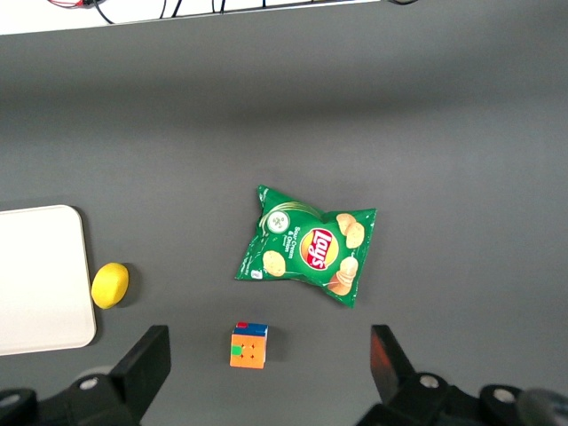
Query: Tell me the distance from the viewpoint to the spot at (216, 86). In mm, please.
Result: In camera coordinates, the spot at (216, 86) has a depth of 599 mm.
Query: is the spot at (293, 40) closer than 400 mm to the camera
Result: No
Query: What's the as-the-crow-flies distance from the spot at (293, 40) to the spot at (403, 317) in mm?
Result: The distance from the spot at (293, 40) to the spot at (403, 317) is 501 mm.
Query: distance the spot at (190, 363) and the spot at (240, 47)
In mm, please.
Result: The real-world distance between the spot at (190, 363) and the spot at (240, 47) is approximately 555 mm.
